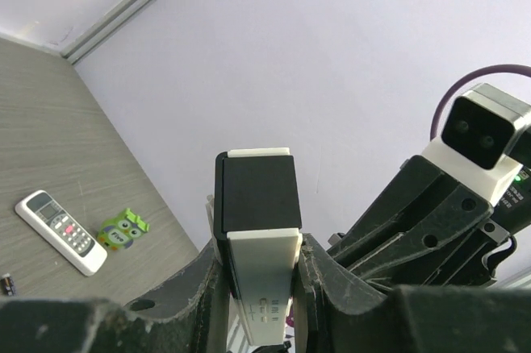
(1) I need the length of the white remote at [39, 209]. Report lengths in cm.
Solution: 13
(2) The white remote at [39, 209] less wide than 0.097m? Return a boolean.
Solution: true
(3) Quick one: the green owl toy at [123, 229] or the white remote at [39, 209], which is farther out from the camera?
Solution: green owl toy
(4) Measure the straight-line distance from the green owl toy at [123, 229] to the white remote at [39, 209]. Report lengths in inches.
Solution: 5
